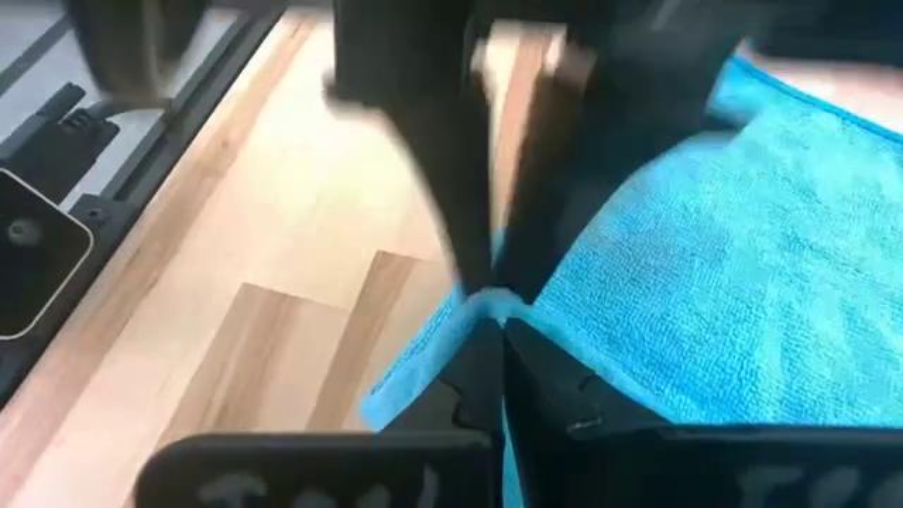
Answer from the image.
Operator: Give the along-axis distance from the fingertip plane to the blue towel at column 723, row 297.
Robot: 0.052 metres.
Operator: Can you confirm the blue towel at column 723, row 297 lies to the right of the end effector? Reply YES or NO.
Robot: YES.
